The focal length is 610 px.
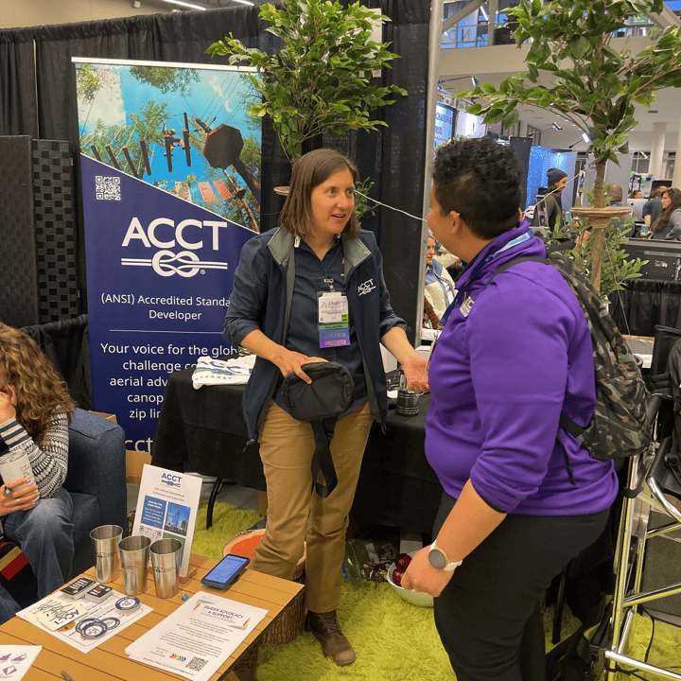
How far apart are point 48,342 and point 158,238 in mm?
1070

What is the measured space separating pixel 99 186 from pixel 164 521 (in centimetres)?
199

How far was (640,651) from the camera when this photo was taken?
6.66 ft

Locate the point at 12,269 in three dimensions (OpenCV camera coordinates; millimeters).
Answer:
(-1923, -419, 3562)

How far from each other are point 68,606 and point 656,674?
5.79 feet

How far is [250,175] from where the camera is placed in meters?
2.99

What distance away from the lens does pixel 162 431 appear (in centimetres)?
255

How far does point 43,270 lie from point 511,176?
329cm

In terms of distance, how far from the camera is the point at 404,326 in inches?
76.3

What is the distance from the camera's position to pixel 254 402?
1.77m

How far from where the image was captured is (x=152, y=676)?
4.07ft

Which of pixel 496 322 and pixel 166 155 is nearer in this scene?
pixel 496 322

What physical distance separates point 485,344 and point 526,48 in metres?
7.73

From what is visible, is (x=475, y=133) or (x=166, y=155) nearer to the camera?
(x=166, y=155)

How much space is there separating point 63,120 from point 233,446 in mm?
2774

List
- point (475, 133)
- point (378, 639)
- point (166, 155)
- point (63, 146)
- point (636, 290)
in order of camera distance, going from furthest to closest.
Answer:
point (475, 133) > point (636, 290) > point (63, 146) > point (166, 155) > point (378, 639)

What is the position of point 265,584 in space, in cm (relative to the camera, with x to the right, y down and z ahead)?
(-19, 63, 157)

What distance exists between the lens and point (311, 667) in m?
1.92

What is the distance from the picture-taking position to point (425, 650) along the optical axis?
2.02 m

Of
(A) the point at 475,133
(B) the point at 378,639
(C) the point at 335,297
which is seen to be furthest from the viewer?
(A) the point at 475,133

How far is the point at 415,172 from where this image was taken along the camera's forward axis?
9.93ft

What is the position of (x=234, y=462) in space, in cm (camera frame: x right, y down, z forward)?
(-44, 51, 250)

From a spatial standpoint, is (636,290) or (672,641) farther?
(636,290)
